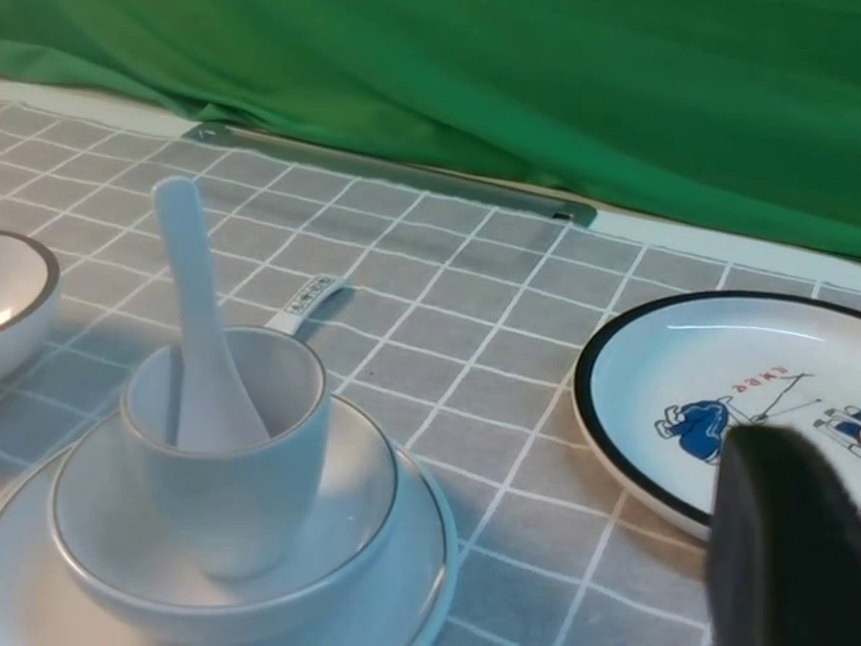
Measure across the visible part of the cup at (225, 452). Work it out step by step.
Actual span ≈ 6.8 cm
Endpoints: (125, 452), (324, 452)
Span in pixels = 324 - 125 = 199 px
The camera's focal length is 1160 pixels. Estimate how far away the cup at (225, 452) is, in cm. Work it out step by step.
Distance = focal length × actual span / span in pixels = 1160 × 6.8 / 199 = 39.6 cm
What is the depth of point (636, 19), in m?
0.691
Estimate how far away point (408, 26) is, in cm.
76.0
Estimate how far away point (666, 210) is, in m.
0.716
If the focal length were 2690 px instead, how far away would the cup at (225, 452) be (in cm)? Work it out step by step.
Distance = focal length × actual span / span in pixels = 2690 × 6.8 / 199 = 91.9 cm
